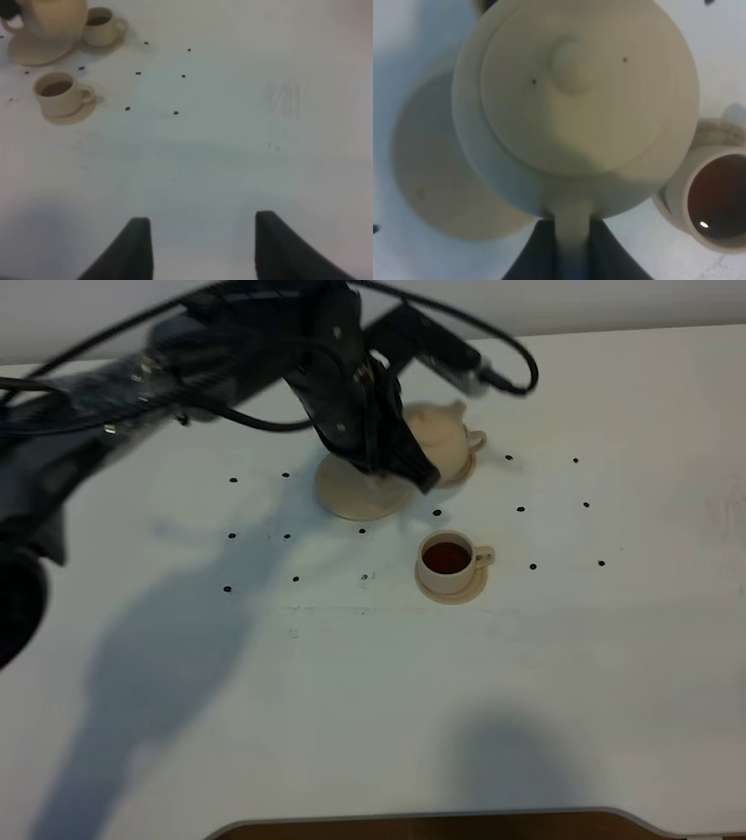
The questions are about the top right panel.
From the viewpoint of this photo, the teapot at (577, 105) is 10.4 centimetres away.
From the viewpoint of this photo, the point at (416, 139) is 22.6 centimetres away.
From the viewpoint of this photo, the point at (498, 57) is 10.9 centimetres away.
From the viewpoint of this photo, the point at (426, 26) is 22.4 centimetres away.
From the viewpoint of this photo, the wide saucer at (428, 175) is 22.7 centimetres away.
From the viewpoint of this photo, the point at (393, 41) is 22.6 centimetres away.
